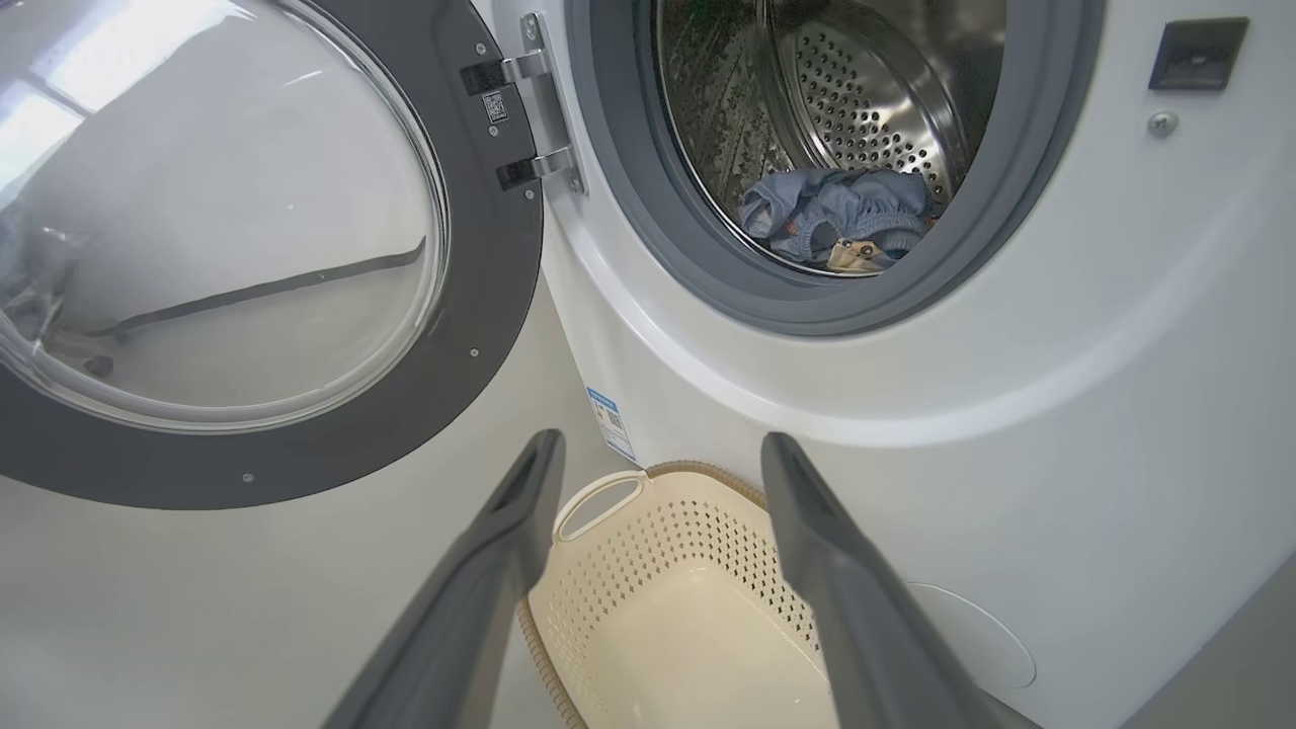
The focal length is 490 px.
**Measure longest side of the cloth near (812, 209). Roughly is fine.**
Looks like 14 centimetres.

**Estimate depth: the basket near (668, 624). Roughly is fine.**
It's about 51 centimetres away.

**Give me the range from the camera to the cloth near (812, 209). Roughly is fine.**
The cloth near (812, 209) sits about 40 centimetres away.

